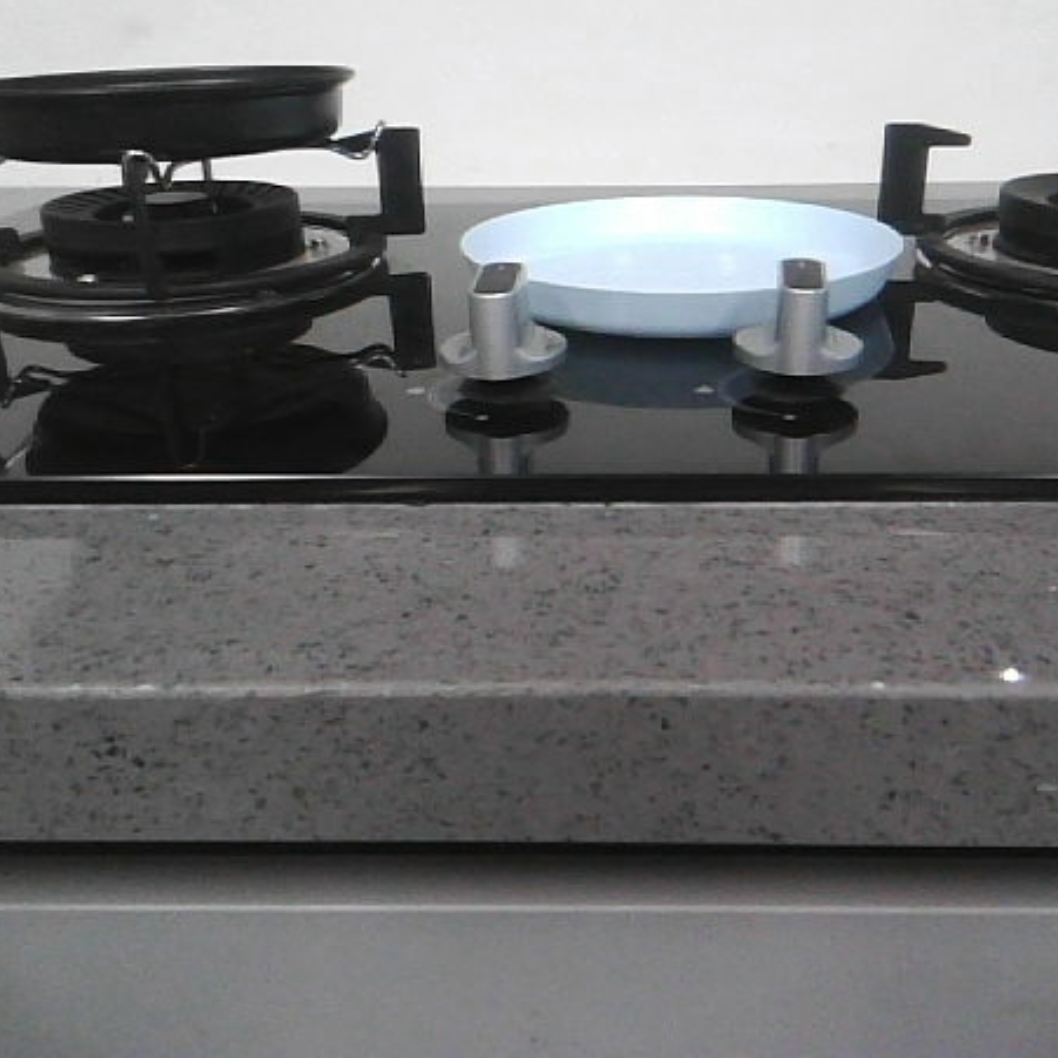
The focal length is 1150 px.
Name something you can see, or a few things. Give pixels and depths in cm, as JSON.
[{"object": "black glass cooktop", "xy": [634, 418], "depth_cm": 86.1}]
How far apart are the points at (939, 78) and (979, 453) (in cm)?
26.5
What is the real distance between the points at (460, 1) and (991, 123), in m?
0.358
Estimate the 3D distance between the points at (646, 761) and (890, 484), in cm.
11.4
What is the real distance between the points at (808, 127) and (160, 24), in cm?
43.3
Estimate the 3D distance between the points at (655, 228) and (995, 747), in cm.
38.2
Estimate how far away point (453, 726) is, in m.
0.237
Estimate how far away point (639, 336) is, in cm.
41.8
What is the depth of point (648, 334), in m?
0.416
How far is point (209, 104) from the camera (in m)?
0.442
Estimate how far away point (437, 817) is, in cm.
24.6
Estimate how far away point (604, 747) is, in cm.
23.8
